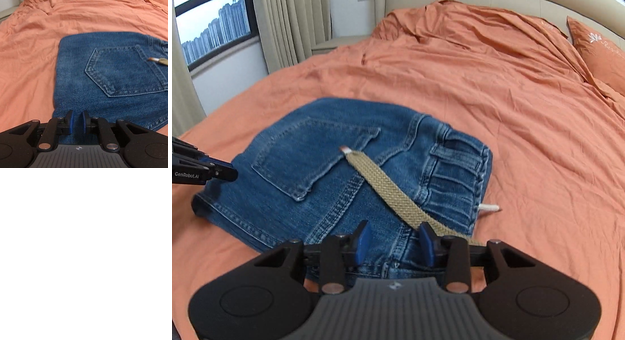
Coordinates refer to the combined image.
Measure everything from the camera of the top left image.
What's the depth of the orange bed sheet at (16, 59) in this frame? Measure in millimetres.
Seen from the camera, the orange bed sheet at (16, 59) lies at a depth of 228 millimetres.
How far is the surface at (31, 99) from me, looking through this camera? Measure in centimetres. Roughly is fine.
The surface at (31, 99) lies at roughly 18 centimetres from the camera.
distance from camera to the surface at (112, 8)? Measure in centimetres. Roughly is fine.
Seen from the camera, the surface at (112, 8) lies at a depth of 46 centimetres.
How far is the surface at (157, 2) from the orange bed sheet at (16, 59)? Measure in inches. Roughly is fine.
Going straight from the surface at (157, 2) to the orange bed sheet at (16, 59) covers 47 inches.
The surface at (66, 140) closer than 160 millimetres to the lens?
Yep
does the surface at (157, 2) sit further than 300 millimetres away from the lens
Yep
